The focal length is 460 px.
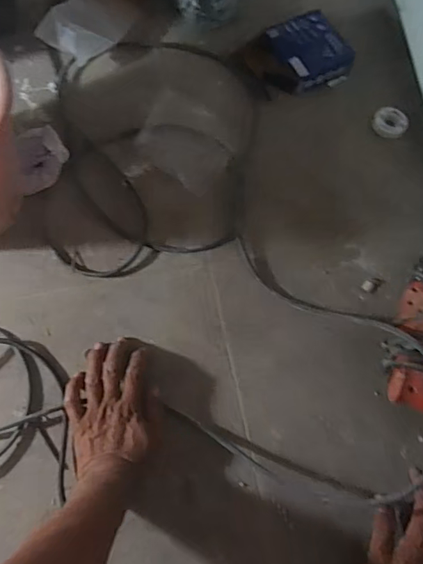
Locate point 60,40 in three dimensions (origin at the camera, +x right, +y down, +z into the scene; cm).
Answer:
(-24.5, -39.2, 71.1)

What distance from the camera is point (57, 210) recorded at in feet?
2.207

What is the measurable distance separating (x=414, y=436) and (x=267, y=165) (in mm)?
433

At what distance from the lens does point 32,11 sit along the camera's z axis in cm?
81.6

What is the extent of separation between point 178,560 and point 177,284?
1.111 feet

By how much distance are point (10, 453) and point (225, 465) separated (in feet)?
0.883

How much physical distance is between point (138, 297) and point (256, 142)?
31.2 cm

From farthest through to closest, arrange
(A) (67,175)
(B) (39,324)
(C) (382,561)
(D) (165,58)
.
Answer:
(D) (165,58) → (A) (67,175) → (B) (39,324) → (C) (382,561)

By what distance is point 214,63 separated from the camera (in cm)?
77.8

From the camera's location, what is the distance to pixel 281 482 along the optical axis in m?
0.580

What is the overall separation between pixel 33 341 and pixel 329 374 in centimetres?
40.0

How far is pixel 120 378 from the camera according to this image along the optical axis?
0.571 m

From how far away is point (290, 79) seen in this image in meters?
0.735

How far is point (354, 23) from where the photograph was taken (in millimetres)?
841

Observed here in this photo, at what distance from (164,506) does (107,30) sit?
721 millimetres

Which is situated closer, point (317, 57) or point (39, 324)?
point (39, 324)

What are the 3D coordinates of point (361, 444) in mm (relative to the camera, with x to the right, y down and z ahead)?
(194, 209, 612)

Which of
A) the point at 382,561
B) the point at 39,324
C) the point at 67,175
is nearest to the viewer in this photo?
the point at 382,561

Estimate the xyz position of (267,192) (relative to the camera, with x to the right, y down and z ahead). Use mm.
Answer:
(85, -141, 704)

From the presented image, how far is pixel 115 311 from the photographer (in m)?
0.630

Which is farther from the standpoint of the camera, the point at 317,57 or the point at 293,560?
the point at 317,57

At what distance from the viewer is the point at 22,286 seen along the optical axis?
635 mm
